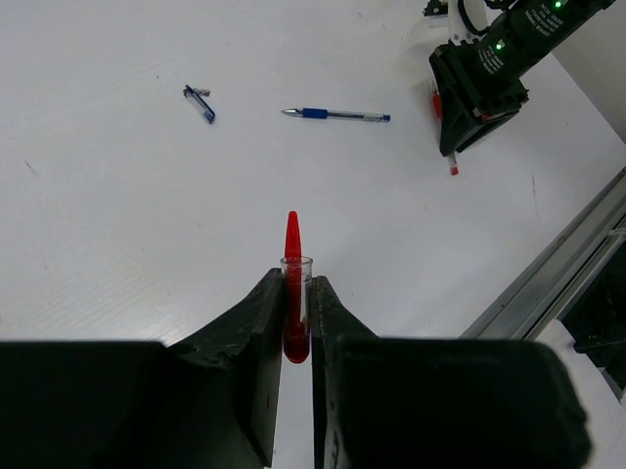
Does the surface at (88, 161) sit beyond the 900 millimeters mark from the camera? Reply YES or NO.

NO.

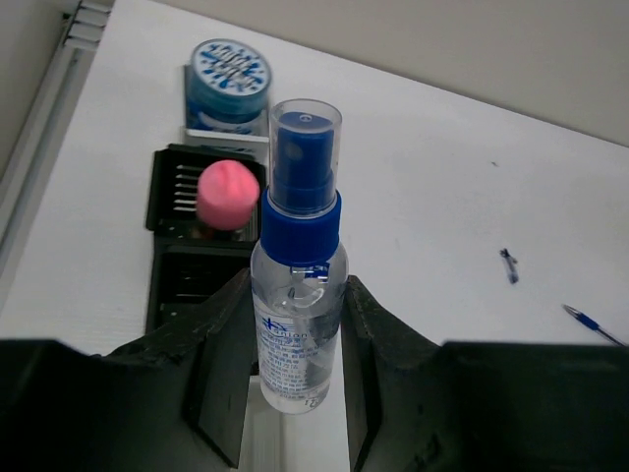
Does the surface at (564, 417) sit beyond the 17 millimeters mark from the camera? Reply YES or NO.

YES.

